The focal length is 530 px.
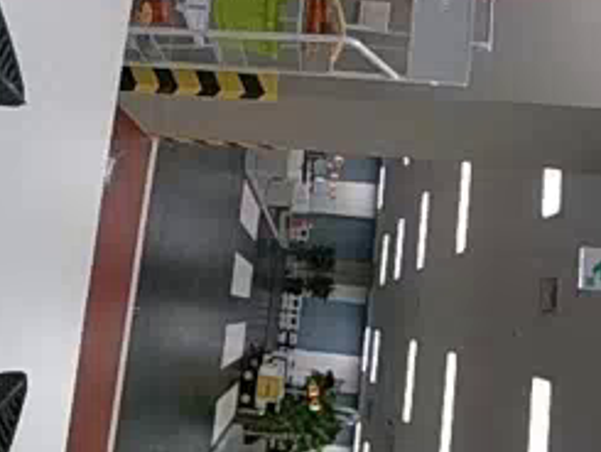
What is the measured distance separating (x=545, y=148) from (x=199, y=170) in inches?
104.57

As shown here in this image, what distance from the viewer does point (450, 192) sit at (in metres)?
7.31

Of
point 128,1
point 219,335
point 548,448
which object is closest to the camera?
point 128,1

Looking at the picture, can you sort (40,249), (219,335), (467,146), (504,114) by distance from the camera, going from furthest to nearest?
(219,335)
(467,146)
(504,114)
(40,249)

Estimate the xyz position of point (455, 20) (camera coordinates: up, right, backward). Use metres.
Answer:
(0.658, 0.488, -1.787)

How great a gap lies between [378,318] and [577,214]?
22.911 feet

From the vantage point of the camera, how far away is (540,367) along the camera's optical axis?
13.138ft

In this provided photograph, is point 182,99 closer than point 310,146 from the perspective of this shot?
Yes

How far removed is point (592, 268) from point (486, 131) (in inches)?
42.58

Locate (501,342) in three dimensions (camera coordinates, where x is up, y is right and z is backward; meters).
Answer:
(-1.021, 1.735, -4.863)

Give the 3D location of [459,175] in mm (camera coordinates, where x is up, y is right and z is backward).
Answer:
(619, 1938, -6864)

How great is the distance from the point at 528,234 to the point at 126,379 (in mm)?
3331

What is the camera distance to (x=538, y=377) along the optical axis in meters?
4.04

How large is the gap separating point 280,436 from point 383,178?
5.08 m

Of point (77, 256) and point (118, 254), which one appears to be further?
point (118, 254)

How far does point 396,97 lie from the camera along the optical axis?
2.25m

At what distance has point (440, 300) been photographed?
710.6 cm

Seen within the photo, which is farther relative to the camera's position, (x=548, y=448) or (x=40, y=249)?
(x=548, y=448)

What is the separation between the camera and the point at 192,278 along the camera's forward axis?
4.49 meters

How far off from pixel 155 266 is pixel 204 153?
55.98 inches

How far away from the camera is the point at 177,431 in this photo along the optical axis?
14.269ft

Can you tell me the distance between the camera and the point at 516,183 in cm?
498.7

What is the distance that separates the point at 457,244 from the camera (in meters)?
6.59
